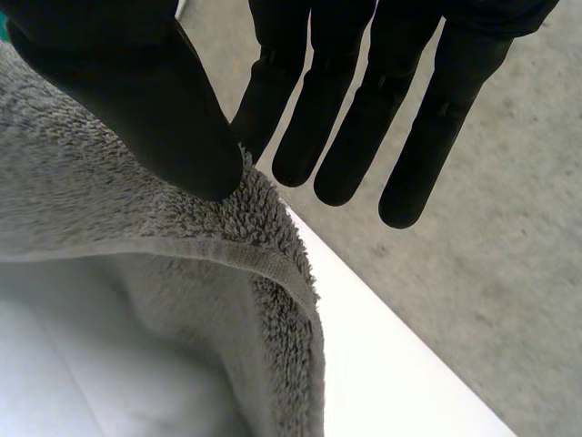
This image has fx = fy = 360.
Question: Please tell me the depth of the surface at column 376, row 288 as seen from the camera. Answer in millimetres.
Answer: 708 millimetres.

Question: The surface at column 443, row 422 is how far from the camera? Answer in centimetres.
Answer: 50.1 centimetres.

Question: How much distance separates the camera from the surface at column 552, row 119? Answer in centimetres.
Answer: 54.6 centimetres.

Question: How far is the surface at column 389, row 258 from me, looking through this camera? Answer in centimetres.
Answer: 69.1 centimetres.

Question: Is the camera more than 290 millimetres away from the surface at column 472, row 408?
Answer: Yep.

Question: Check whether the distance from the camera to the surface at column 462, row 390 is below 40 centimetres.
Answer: Nope.

